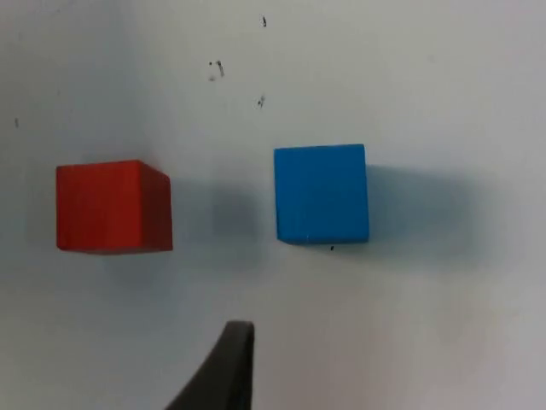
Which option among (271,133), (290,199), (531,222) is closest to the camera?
(290,199)

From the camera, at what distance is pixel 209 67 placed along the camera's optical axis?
0.350m

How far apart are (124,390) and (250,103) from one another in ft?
0.658

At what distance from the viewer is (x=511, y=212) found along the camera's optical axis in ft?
1.011

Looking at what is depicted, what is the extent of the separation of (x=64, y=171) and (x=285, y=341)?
164 mm

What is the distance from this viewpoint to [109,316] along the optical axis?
338mm

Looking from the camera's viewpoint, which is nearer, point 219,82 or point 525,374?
point 525,374

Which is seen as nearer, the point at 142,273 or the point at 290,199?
the point at 290,199

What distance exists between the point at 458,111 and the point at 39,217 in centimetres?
28.1

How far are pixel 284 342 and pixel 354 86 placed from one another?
167 mm

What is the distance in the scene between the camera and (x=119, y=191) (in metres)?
0.292

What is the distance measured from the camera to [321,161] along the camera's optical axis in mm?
279

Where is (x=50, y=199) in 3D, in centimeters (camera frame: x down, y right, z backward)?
(-1.4, -15.0, -35.5)

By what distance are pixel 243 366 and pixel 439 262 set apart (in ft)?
0.785

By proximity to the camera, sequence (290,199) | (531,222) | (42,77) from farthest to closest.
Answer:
(42,77) → (531,222) → (290,199)

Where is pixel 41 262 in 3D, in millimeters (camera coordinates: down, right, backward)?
(28, -154, -350)

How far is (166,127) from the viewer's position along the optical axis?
349 millimetres

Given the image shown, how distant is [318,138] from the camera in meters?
0.332

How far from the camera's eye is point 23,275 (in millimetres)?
351

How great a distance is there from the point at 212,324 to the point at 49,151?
16.5 centimetres

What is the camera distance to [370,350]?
12.22 inches

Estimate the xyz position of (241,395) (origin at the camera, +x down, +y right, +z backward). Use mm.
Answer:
(30, -5, -89)
